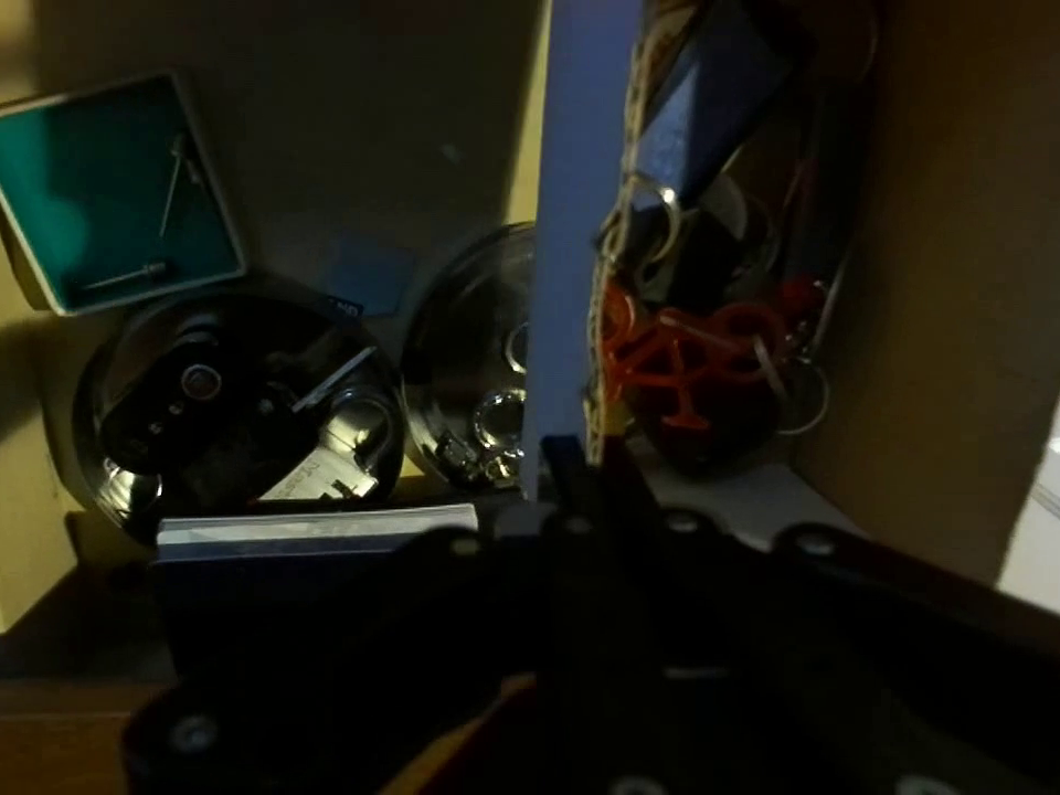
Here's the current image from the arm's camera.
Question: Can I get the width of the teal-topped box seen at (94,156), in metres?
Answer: Around 0.072 m across.

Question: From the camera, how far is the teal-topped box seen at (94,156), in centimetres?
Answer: Approximately 27.5 cm.

